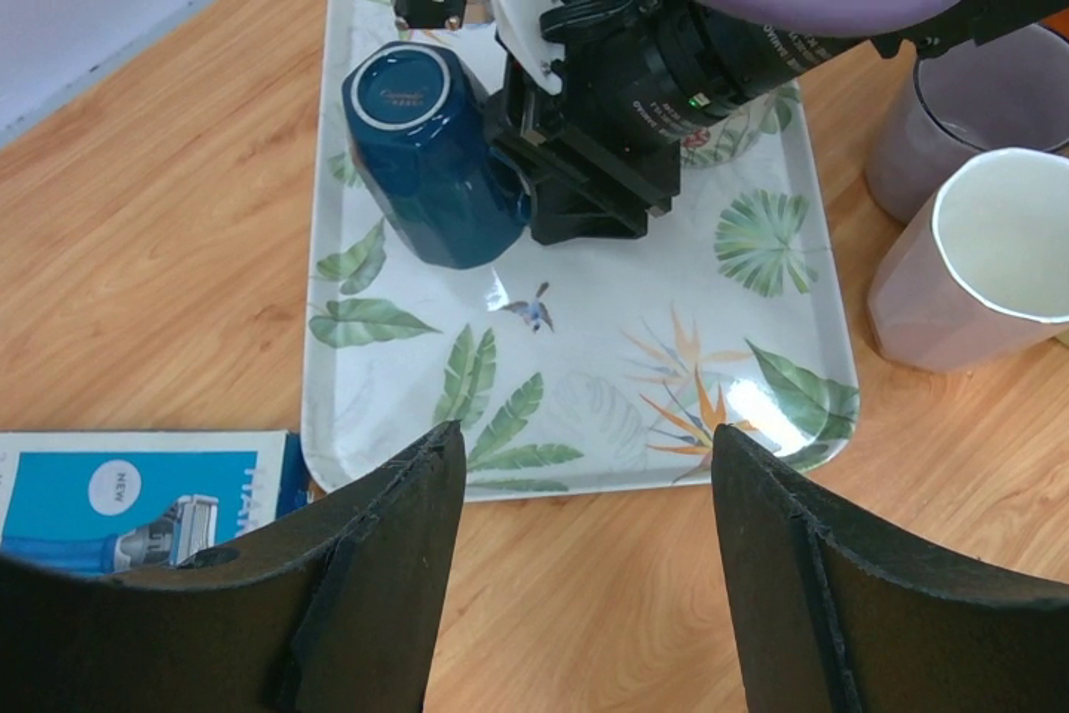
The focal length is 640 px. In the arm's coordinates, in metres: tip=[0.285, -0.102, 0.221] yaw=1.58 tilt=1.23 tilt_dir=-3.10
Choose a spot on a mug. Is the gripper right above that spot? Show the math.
Mug: pixel (428, 150)
Where the gripper would land: (618, 522)
Offset right in the picture ≈ -0.081 m
Offset up in the picture ≈ 0.155 m
Picture right, in the arm's axes = (cos(yaw), sin(yaw)) = (cos(1.58), sin(1.58)) = (-0.009, 1.000)
Picture up, in the arm's axes = (-sin(yaw), cos(yaw)) = (-1.000, -0.009)
Move = offset right × picture right + offset up × picture up = -0.081 × (-0.009, 1.000) + 0.155 × (-1.000, -0.009) = (-0.154, -0.082) m
New position = tip + move = (0.285, -0.102) + (-0.154, -0.082) = (0.131, -0.184) m
Length of the move = √((-0.154)² + (-0.082)²) = 0.174 m
Lined up (within 0.02 m)? 0.174 ≥ 0.02, so no
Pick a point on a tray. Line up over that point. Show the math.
Tray: pixel (603, 357)
Where the gripper would land: (618, 522)
Offset right in the picture ≈ -0.007 m
Offset up in the picture ≈ 0.093 m
Picture right, in the arm's axes = (cos(yaw), sin(yaw)) = (cos(1.58), sin(1.58)) = (-0.009, 1.000)
Picture up, in the arm's axes = (-sin(yaw), cos(yaw)) = (-1.000, -0.009)
Move = offset right × picture right + offset up × picture up = -0.007 × (-0.009, 1.000) + 0.093 × (-1.000, -0.009) = (-0.093, -0.008) m
New position = tip + move = (0.285, -0.102) + (-0.093, -0.008) = (0.192, -0.110) m
Length of the move = √((-0.093)² + (-0.008)²) = 0.093 m
Lined up before moving (within 0.02 m)? 0.093 ≥ 0.02, so no
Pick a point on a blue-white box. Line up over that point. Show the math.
Blue-white box: pixel (115, 499)
Where the gripper would land: (618, 522)
Offset right in the picture ≈ -0.264 m
Offset up in the picture ≈ 0.007 m
Picture right, in the arm's axes = (cos(yaw), sin(yaw)) = (cos(1.58), sin(1.58)) = (-0.009, 1.000)
Picture up, in the arm's axes = (-sin(yaw), cos(yaw)) = (-1.000, -0.009)
Move = offset right × picture right + offset up × picture up = -0.264 × (-0.009, 1.000) + 0.007 × (-1.000, -0.009) = (-0.005, -0.264) m
New position = tip + move = (0.285, -0.102) + (-0.005, -0.264) = (0.280, -0.366) m
Length of the move = √((-0.005)² + (-0.264)²) = 0.264 m
Lined up before moving (within 0.02 m)? 0.264 ≥ 0.02, so no
